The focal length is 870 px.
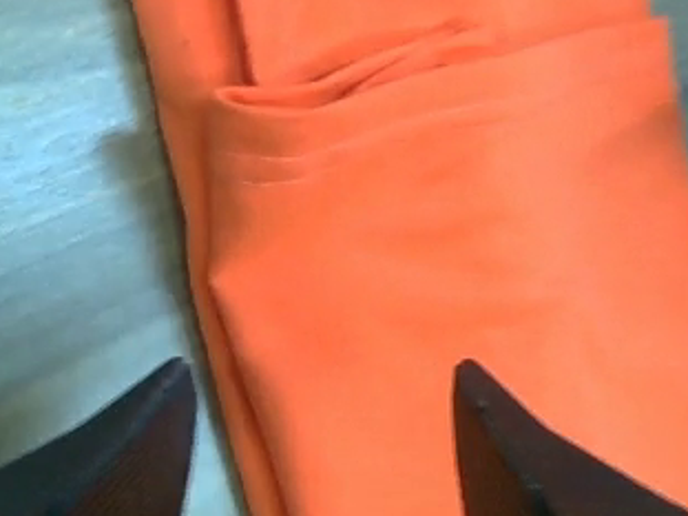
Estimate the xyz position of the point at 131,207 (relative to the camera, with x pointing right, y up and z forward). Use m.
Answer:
(-0.046, 0.011, 0.188)

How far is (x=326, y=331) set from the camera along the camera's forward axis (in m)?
0.197

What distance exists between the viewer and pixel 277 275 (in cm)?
19.2

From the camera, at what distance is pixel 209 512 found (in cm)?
19.6

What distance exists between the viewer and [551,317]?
0.810ft

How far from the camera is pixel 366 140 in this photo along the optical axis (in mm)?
202

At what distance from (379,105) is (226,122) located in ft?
0.134

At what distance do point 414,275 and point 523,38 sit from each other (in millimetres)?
99

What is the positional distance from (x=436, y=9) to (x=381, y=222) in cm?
6.9

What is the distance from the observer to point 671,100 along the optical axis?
313mm

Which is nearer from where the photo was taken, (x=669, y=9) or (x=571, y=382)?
(x=571, y=382)

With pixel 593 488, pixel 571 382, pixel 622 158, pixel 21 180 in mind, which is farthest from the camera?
pixel 622 158

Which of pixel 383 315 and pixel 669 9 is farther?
pixel 669 9

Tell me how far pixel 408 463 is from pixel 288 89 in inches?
3.61

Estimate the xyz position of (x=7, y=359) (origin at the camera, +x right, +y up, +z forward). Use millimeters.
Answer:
(-66, -20, 170)

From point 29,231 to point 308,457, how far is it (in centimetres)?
7.5

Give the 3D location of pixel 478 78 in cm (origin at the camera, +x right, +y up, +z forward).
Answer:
(3.7, 4.8, 23.4)

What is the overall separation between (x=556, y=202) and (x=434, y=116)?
59mm

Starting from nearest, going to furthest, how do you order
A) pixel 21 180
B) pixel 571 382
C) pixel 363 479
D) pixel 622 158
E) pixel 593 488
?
pixel 593 488 < pixel 21 180 < pixel 363 479 < pixel 571 382 < pixel 622 158

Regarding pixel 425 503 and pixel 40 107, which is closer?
pixel 40 107

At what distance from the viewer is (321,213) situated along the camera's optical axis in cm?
19.7

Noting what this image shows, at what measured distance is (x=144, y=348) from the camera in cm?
18.8

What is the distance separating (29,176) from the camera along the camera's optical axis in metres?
0.174
